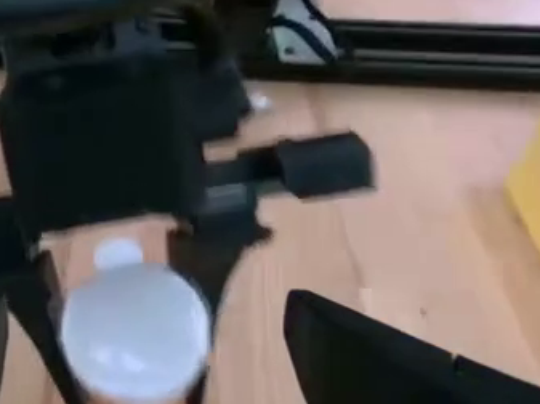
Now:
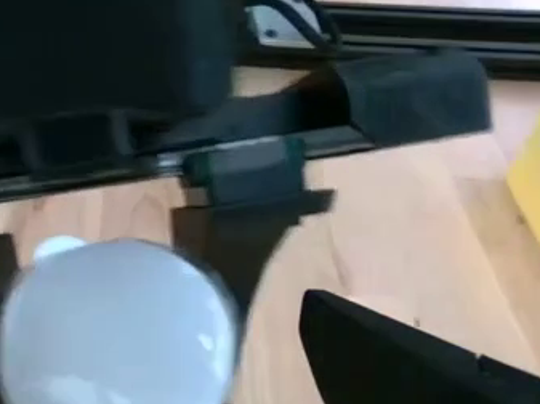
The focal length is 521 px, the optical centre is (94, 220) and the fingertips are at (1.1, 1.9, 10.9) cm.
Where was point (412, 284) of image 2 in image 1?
[418, 279]
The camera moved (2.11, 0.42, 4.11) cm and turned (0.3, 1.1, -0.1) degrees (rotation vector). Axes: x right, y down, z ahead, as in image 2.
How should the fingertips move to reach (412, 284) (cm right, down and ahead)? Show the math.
Match in image 1: (418, 279)
Lens distortion: small
Without the rotation = (418, 279) rotated by (-0.3, -1.1, 0.1) degrees = (404, 282)
Disparity in x = 404 − 412 = -8 px, too small to triangulate
Depth ≈ 29.5 cm
Right of the camera ≈ 18.2 cm
Down from the camera ≈ 3.7 cm
Offset = (right, down, depth) − fingertips = (18.2, 3.7, 29.5) − (1.1, 1.9, 10.9) = (17.1, 1.8, 18.6) cm
Between the fingers? no
